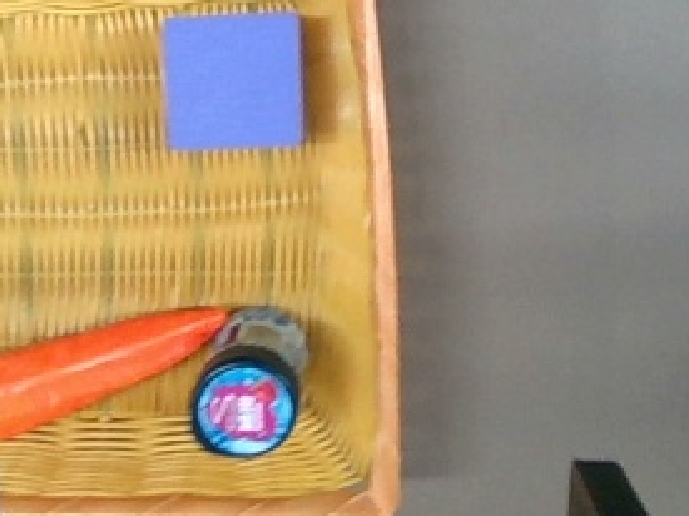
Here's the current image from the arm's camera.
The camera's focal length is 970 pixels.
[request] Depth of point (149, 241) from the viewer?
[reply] Seen from the camera, point (149, 241) lies at a depth of 0.508 m.
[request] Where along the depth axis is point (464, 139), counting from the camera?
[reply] Point (464, 139) is at a depth of 0.502 m.
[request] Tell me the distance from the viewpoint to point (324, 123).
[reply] In camera coordinates, point (324, 123) has a depth of 0.467 m.
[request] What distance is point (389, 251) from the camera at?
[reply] In this image, the depth of point (389, 251) is roughly 0.446 m.
